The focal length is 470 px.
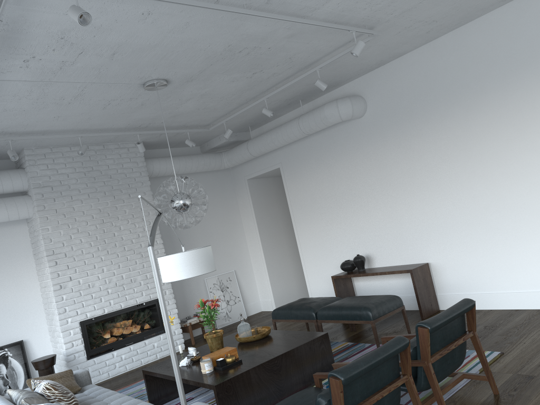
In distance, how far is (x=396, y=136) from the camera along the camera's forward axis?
6.08m

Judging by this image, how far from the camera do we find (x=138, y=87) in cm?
488

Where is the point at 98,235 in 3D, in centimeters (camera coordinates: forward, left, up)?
(651, 239, -47)

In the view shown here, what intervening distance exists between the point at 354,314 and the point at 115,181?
12.9 ft

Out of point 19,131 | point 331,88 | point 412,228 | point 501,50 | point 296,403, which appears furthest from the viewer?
point 331,88

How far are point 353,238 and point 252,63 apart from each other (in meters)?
3.12

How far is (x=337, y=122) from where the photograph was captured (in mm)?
6396

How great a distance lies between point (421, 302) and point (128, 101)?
4182mm

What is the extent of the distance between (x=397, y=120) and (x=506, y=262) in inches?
84.8

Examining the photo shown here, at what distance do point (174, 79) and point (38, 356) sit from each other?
4213 mm

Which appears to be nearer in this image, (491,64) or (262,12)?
(262,12)

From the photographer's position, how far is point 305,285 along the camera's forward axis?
355 inches

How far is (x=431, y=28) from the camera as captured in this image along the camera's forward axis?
201 inches

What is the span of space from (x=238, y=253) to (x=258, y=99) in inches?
130

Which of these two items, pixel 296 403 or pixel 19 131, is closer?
pixel 296 403

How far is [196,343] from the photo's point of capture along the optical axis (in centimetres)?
727

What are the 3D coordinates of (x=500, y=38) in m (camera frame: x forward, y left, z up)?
(4.96, -2.45, 1.74)

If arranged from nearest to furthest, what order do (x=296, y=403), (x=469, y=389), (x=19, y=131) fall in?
(x=296, y=403)
(x=469, y=389)
(x=19, y=131)

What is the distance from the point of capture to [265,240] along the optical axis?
8597 millimetres

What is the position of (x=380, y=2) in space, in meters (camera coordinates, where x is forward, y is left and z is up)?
(4.15, -0.98, 1.77)

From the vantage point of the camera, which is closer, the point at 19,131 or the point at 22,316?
the point at 19,131

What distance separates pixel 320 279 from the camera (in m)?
7.48

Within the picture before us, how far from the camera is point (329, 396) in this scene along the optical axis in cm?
257
